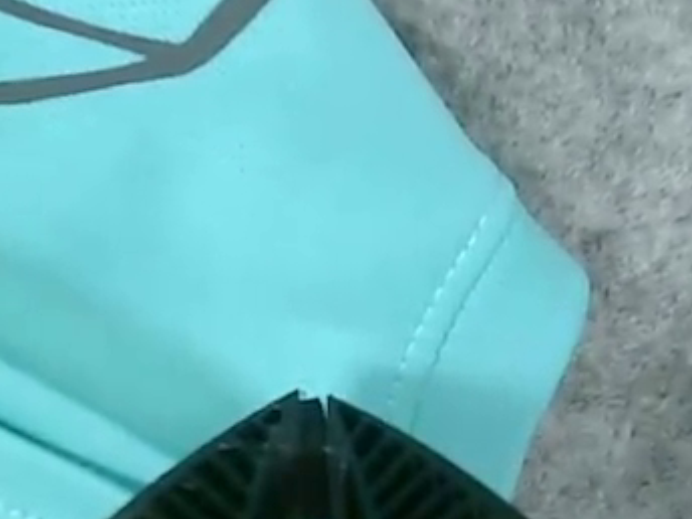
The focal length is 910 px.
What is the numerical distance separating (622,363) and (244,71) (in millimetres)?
83

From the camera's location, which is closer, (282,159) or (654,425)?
(282,159)

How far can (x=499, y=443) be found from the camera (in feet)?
0.481

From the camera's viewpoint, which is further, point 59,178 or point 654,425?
point 654,425

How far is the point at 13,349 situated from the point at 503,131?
0.279ft

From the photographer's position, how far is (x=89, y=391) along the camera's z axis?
0.145 meters

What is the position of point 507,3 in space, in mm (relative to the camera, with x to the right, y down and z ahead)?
(25, -40, 145)

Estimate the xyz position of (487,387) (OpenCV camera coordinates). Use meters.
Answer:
(0.023, 0.020, 0.144)

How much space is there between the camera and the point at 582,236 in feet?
0.509

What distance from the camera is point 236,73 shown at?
137 millimetres

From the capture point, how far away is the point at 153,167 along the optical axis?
139 millimetres

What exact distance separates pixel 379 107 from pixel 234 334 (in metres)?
0.042

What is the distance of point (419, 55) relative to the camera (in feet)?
0.476

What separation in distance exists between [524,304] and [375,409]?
2.9cm

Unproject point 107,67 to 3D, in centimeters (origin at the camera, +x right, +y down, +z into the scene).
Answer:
(-3.5, -2.8, 13.6)

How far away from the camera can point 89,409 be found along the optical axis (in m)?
0.146

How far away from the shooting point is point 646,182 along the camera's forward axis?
153mm

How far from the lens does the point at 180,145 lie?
13.9 centimetres

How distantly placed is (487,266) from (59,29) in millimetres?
72

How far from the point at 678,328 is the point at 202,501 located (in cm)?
9.4

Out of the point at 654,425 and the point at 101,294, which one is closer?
the point at 101,294
